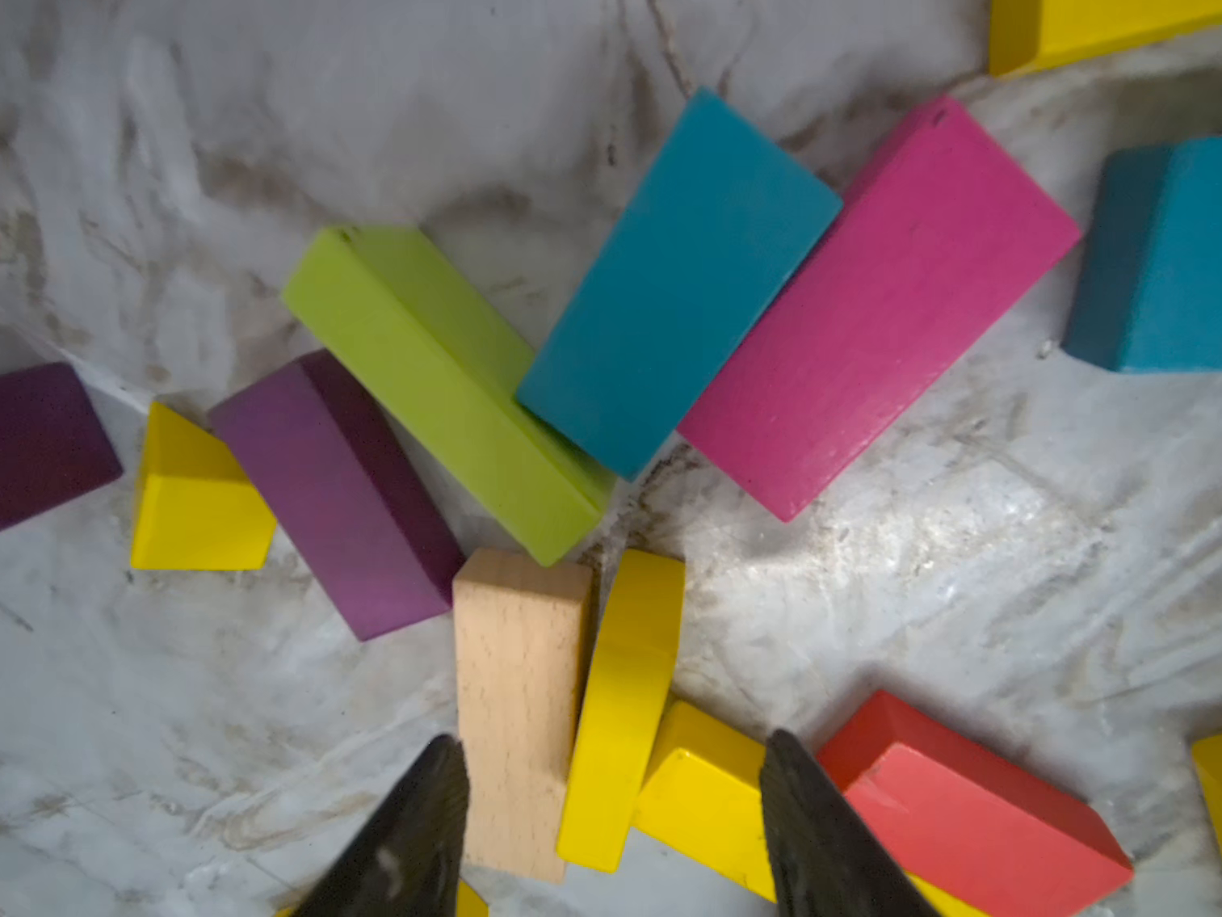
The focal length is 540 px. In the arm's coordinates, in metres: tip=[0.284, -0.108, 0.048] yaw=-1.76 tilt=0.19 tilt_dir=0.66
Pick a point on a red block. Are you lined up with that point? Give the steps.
Red block: at (972, 824)
Spot straight below the gripper: (624, 710)
Error right in the image ~ 0.074 m
Error up in the image ~ -0.031 m
Image right, in the arm's axes = (cos(yaw), sin(yaw)) = (cos(-1.76), sin(-1.76)) = (-0.188, -0.982)
Image up, in the arm's axes = (-sin(yaw), cos(yaw)) = (0.982, -0.188)
Move = error right * image right + error up * image up = 0.074 * (-0.188, -0.982) + (-0.031) * (0.982, -0.188) = (-0.044, -0.067) m
New position = tip + move = (0.284, -0.108) + (-0.044, -0.067) = (0.240, -0.175) m
Distance to move = sqrt((-0.044)**2 + (-0.067)**2) = 0.080 m
Lined up (within 0.02 m)? 0.080 >= 0.02, so no
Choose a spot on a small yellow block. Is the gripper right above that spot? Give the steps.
Small yellow block: at (1080, 2)
Spot straight below the gripper: (624, 710)
Error right in the image ~ 0.058 m
Error up in the image ~ 0.107 m
Image right, in the arm's axes = (cos(yaw), sin(yaw)) = (cos(-1.76), sin(-1.76)) = (-0.188, -0.982)
Image up, in the arm's axes = (-sin(yaw), cos(yaw)) = (0.982, -0.188)
Move = error right * image right + error up * image up = 0.058 * (-0.188, -0.982) + 0.107 * (0.982, -0.188) = (0.094, -0.077) m
New position = tip + move = (0.284, -0.108) + (0.094, -0.077) = (0.378, -0.185) m
Distance to move = sqrt(0.094**2 + (-0.077)**2) = 0.122 m
Lined up (within 0.02 m)? 0.122 >= 0.02, so no
